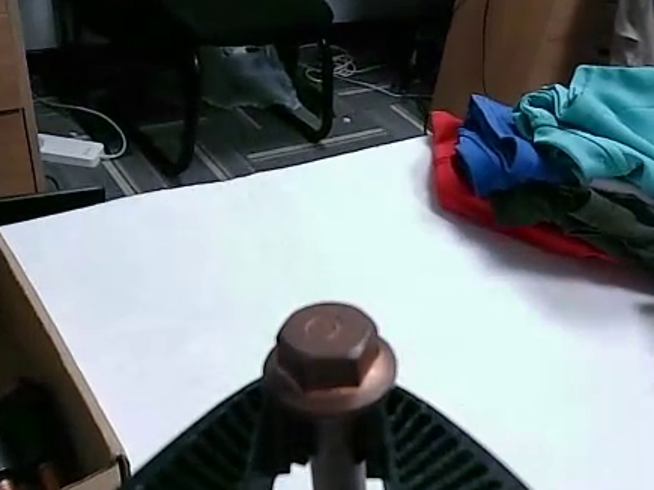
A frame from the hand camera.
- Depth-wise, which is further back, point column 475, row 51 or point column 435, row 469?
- point column 475, row 51
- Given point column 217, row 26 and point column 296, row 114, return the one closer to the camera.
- point column 217, row 26
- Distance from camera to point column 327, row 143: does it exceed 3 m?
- no
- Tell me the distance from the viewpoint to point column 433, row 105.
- approximately 2.27 m
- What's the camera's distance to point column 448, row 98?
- approximately 2.20 m
